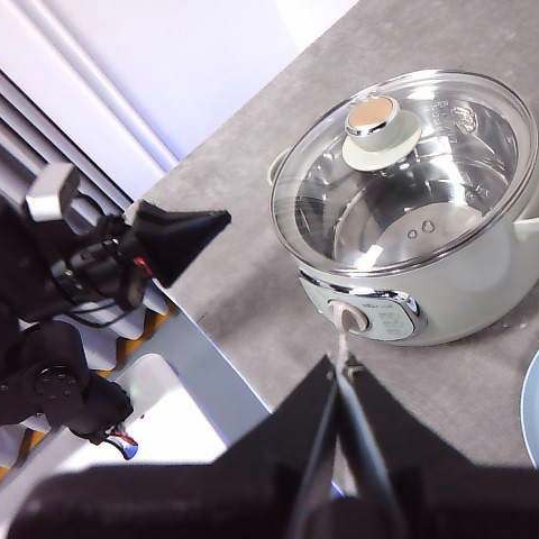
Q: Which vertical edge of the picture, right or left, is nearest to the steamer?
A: Right.
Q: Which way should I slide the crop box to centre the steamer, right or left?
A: Right.
